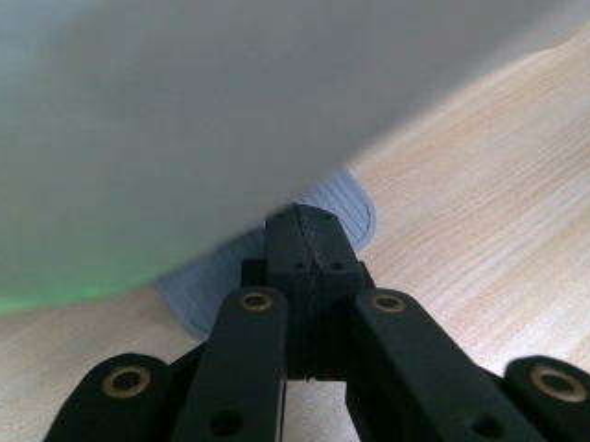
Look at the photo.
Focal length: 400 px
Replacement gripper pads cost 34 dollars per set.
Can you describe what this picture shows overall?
A black gripper with closed jaws reaches over a pale surface with wood grain. A blue-grey piece with rounded corners and dark lines lies beneath the jaws. A large, blurry, whitish object with a green tint along its lower edge blocks much of the upper left.

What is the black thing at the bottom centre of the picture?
A robot gripper

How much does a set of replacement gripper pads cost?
34 dollars

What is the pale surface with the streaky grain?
It is a light wood or wood-look surface, such as a tabletop or floor.

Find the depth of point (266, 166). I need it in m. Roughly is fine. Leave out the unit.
0.13

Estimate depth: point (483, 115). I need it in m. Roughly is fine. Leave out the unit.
0.17

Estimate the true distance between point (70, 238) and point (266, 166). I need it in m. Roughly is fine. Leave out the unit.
0.06

